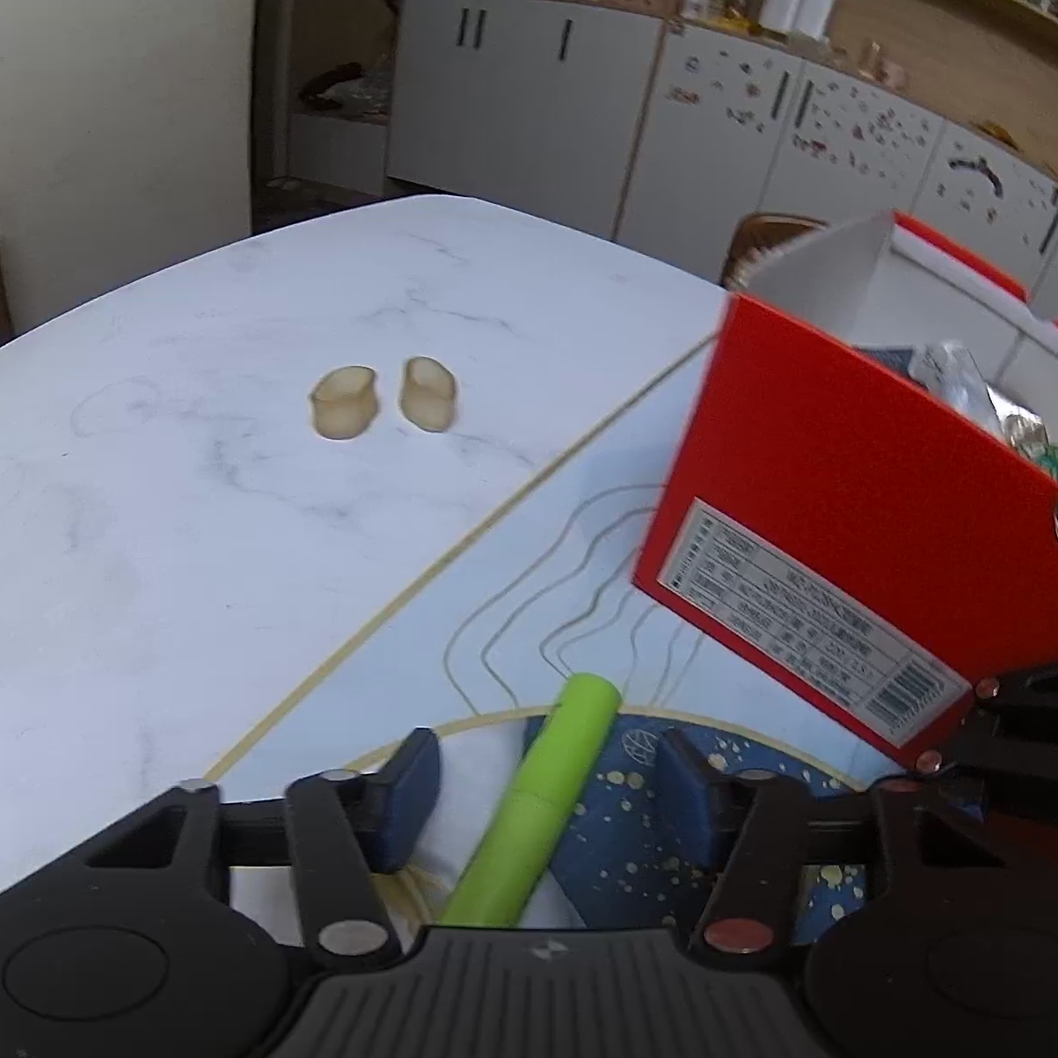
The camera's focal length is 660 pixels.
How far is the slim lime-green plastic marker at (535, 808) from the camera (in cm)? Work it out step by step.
True size ≈ 1.6 cm
Edge pixels: (505, 792), (566, 824)
Size in the image = √((566 - 505)² + (824 - 792)²) = 69 px
Depth = focal length · true size / size in the image = 660 · 1.6 / 69 = 15.3 cm
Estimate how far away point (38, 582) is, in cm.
17.8
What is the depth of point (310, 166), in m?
2.31
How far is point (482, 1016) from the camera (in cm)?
4.7
